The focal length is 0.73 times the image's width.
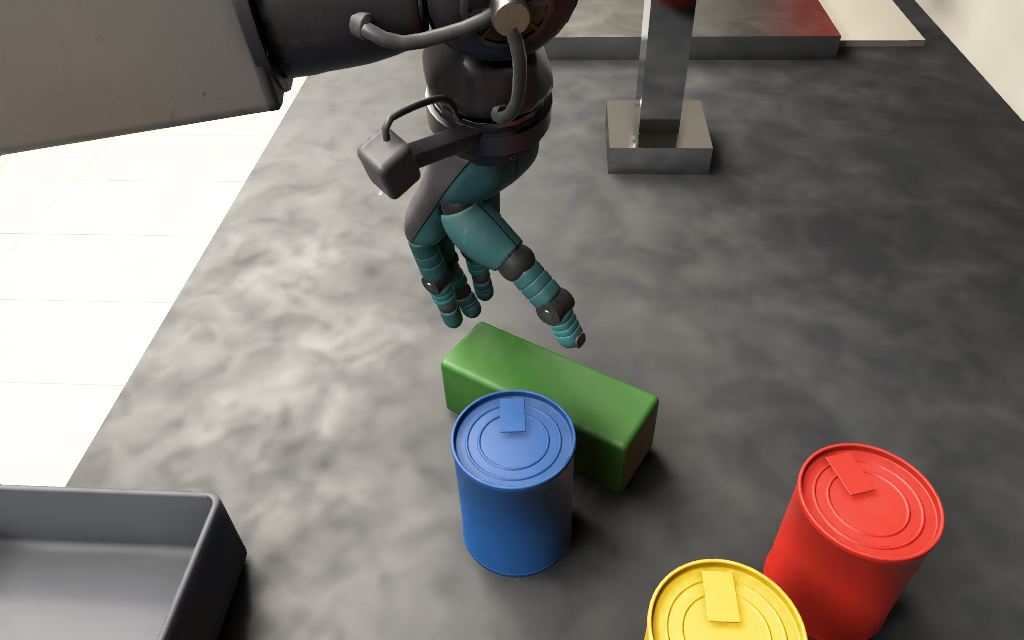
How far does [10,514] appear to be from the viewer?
0.443m

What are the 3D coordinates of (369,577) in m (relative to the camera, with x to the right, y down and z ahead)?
(-0.084, 0.152, 0.443)

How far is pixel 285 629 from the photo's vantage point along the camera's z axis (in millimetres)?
422

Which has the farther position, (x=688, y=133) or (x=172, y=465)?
(x=688, y=133)

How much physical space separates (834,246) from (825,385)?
0.173 m

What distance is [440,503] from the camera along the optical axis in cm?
48.0

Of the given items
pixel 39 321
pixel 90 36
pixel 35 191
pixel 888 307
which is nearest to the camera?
pixel 90 36

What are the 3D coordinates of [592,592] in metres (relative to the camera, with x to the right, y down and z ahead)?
(0.046, 0.157, 0.432)

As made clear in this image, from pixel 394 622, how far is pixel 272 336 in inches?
10.49

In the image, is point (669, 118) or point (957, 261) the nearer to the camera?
point (957, 261)

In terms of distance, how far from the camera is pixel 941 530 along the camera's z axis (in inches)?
13.98

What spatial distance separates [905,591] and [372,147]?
379mm

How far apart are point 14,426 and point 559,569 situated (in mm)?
1729

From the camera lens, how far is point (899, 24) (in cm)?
99.2

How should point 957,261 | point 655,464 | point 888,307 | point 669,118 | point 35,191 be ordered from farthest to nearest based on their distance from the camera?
1. point 35,191
2. point 669,118
3. point 957,261
4. point 888,307
5. point 655,464

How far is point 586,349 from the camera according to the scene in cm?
57.7

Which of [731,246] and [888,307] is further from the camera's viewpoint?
[731,246]

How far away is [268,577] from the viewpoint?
0.445m

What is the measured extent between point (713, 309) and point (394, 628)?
1.134ft

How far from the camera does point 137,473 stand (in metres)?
0.504

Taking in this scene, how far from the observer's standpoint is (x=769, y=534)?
0.456m

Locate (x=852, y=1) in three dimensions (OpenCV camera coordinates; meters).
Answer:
(0.478, -0.448, 1.055)

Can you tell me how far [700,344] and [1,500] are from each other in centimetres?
47.0
